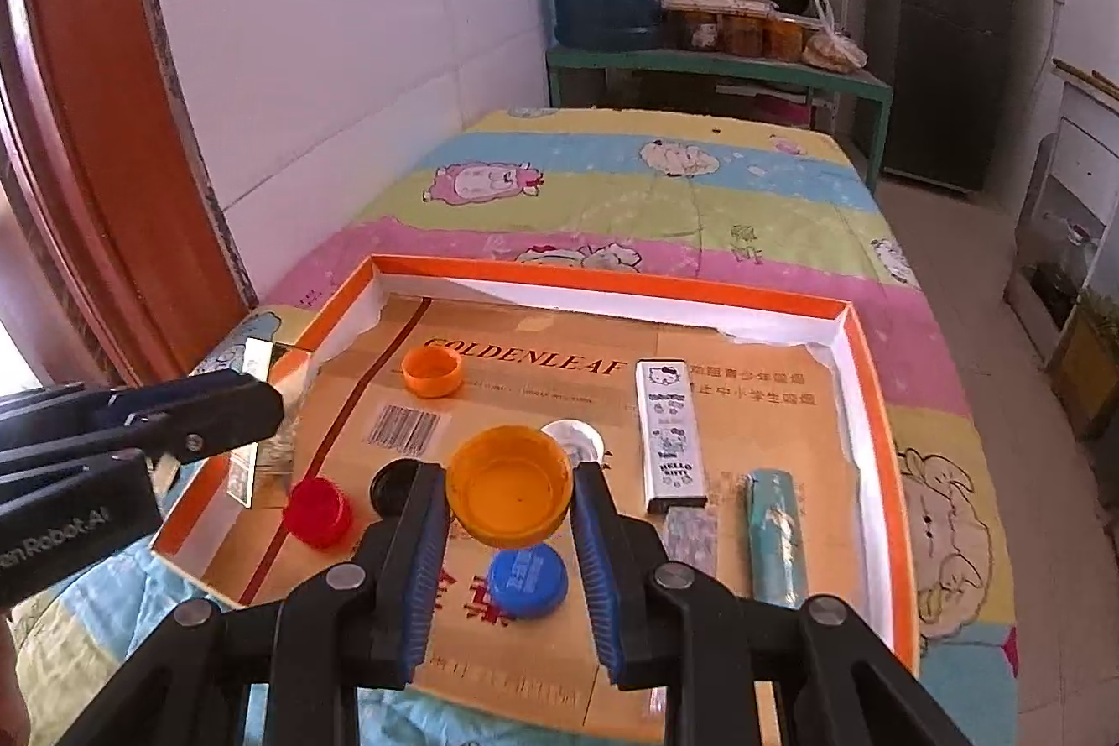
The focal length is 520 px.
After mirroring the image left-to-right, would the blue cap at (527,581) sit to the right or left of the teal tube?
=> right
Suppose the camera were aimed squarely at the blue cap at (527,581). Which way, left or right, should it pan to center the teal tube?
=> right
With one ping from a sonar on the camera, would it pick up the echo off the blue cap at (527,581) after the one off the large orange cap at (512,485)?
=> yes
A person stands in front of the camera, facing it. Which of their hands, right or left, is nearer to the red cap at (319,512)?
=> right
